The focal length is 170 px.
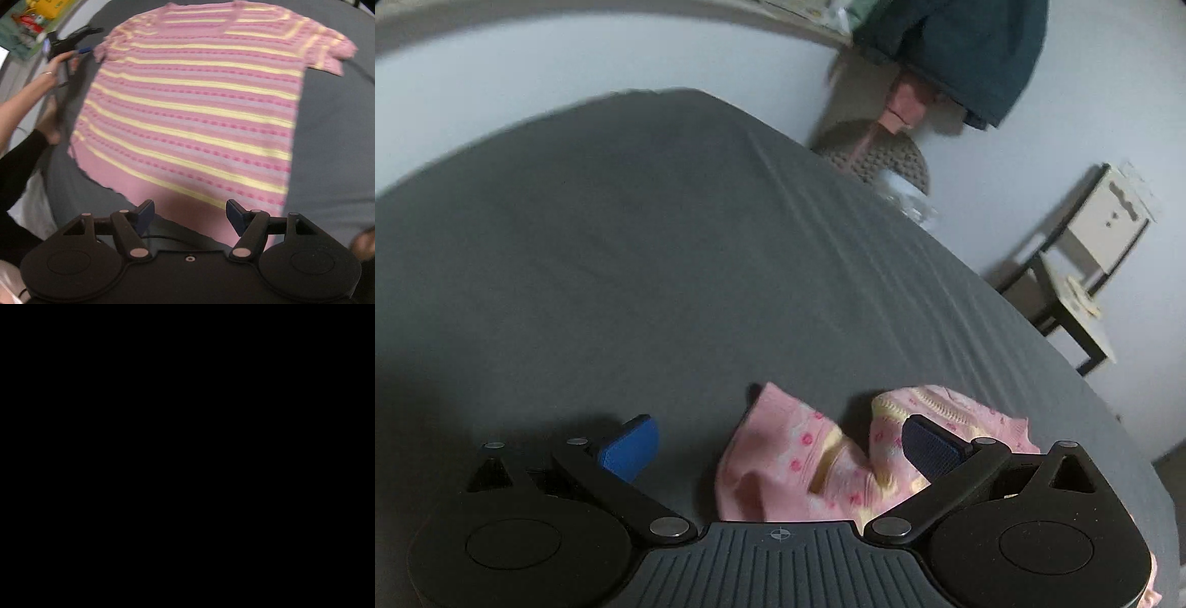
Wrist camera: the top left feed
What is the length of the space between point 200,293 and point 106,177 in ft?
1.13

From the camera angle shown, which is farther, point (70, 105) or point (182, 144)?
point (70, 105)

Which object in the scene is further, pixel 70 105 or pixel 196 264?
pixel 70 105

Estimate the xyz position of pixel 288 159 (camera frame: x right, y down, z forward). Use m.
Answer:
(0.143, -0.004, 0.229)

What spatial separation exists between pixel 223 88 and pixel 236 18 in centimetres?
20.2

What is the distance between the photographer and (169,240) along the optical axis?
273 mm

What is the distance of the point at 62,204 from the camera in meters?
0.39

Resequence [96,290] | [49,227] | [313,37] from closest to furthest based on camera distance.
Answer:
[96,290] < [313,37] < [49,227]

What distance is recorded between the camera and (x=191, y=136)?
28.1cm

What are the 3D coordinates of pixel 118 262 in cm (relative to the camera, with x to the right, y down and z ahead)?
(-2.5, 3.5, 5.0)

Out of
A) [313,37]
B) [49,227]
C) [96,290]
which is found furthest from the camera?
[49,227]

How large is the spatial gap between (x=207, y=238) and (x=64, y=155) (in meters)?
0.43

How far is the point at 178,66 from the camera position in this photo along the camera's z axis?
0.31m

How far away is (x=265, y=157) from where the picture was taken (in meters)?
0.24

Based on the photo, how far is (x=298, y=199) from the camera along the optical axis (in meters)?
0.22

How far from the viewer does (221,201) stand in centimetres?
25.4

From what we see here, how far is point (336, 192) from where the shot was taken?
7.73 inches

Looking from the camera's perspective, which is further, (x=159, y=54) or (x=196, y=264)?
(x=159, y=54)

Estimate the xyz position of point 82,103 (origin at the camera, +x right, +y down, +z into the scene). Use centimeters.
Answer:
(-29.8, -16.4, 39.8)

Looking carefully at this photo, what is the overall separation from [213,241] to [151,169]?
0.520 feet

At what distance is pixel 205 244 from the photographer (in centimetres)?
25.4

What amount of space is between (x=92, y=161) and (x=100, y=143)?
0.148 ft

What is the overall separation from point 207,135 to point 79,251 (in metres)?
0.24
